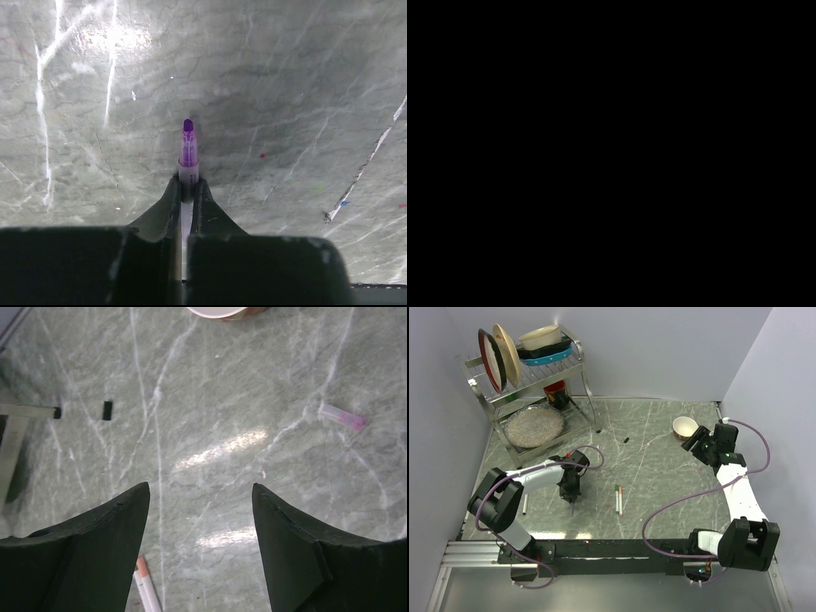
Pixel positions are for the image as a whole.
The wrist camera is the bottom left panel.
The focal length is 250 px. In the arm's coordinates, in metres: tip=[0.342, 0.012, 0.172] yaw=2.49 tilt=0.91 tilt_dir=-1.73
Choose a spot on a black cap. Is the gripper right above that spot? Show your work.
Black cap: at (106, 410)
Where the gripper would land: (276, 462)
Gap right in the picture ≈ -0.270 m
Gap up in the picture ≈ 0.068 m
Picture right, in the arm's axes = (cos(yaw), sin(yaw)) = (cos(2.49), sin(2.49)) = (-0.795, 0.606)
Picture up, in the arm's axes = (-sin(yaw), cos(yaw)) = (-0.606, -0.795)
Move = gap right × picture right + gap up × picture up = -0.270 × (-0.795, 0.606) + 0.068 × (-0.606, -0.795) = (0.173, -0.218) m
New position = tip + move = (0.342, 0.012) + (0.173, -0.218) = (0.515, -0.206) m
Length of the move = √(0.173² + (-0.218)²) = 0.278 m
Lined up (within 0.02 m)? 0.278 ≥ 0.02, so no
